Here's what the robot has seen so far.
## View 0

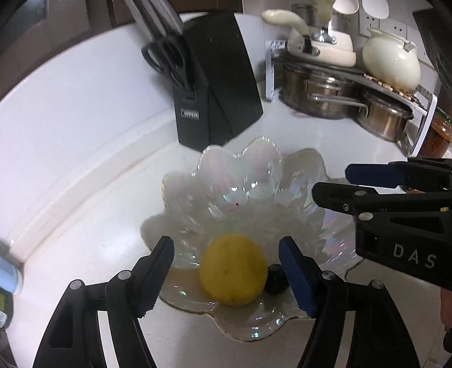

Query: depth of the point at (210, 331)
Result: approximately 128 mm
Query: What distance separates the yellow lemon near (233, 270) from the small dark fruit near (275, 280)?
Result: approximately 42 mm
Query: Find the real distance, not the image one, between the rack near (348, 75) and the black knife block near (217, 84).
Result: approximately 278 mm
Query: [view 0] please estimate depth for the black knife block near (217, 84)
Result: approximately 235 mm
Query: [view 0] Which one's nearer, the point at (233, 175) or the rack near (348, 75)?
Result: the point at (233, 175)
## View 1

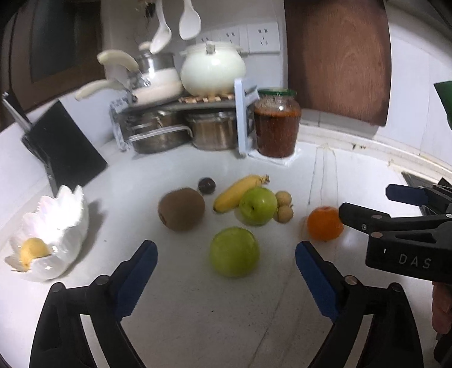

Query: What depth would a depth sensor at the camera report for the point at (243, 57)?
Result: approximately 423 mm
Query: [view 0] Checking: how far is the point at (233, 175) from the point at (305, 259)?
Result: approximately 145 mm
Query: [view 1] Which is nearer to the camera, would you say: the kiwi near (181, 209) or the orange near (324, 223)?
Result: the orange
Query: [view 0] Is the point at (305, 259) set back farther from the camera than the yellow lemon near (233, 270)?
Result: no
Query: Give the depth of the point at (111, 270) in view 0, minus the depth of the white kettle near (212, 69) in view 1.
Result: -162 mm
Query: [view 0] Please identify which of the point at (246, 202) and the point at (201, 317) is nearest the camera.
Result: the point at (201, 317)
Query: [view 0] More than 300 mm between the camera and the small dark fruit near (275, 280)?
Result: no
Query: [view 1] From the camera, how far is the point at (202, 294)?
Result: approximately 162 mm
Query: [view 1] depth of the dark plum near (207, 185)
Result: approximately 290 mm
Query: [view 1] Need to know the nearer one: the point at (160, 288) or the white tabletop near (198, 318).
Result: the white tabletop near (198, 318)
